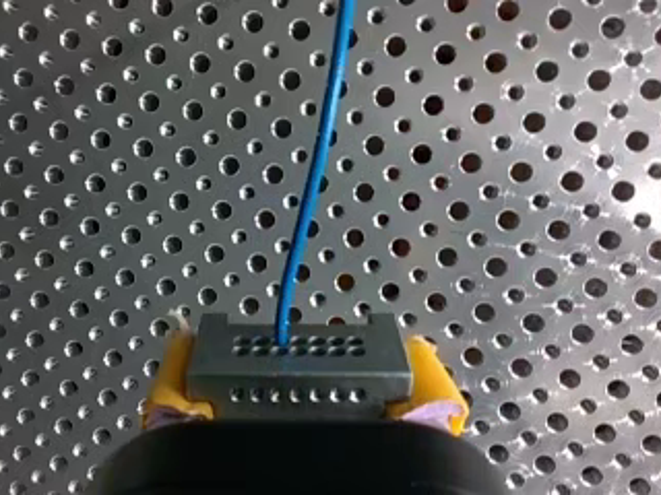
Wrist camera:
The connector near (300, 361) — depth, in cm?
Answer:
Roughly 11.6 cm.
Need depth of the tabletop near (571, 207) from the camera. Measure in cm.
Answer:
Roughly 26.2 cm.
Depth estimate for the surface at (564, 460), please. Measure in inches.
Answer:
Roughly 10.9 in.
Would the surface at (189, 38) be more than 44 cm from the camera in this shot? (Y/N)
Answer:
N.
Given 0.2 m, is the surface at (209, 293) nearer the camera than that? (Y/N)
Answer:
N.
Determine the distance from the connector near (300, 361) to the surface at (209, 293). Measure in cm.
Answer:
Roughly 17.6 cm.
